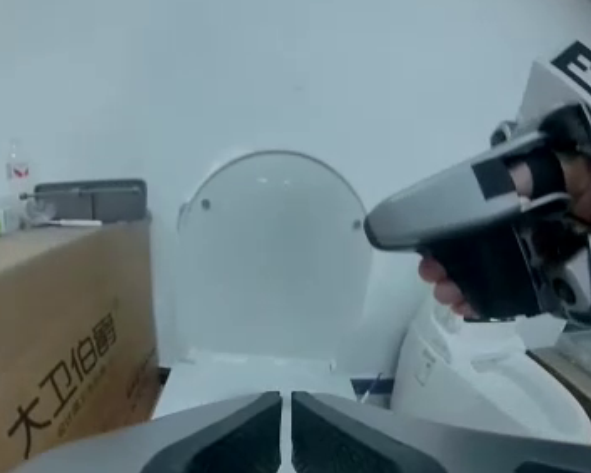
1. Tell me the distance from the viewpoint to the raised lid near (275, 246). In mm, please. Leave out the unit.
457
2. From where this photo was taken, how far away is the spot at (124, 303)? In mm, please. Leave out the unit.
543
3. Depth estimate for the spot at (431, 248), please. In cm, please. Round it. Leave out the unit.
13
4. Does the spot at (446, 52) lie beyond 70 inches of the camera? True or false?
False
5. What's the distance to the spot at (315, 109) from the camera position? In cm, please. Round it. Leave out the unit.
71
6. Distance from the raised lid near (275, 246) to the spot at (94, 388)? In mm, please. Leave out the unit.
487
